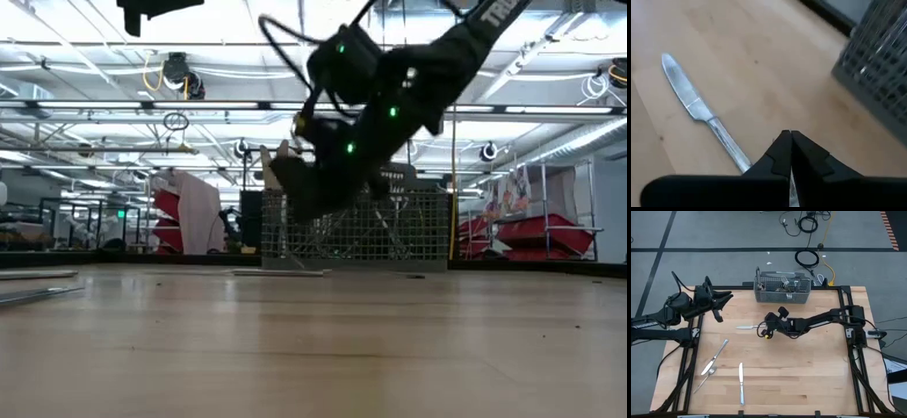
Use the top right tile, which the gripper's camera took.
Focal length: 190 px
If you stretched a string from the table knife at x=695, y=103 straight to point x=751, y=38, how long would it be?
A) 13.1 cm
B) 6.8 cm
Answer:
A
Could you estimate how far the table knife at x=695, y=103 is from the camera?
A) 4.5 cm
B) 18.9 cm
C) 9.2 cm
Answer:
B
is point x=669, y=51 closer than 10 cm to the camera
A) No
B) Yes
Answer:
A
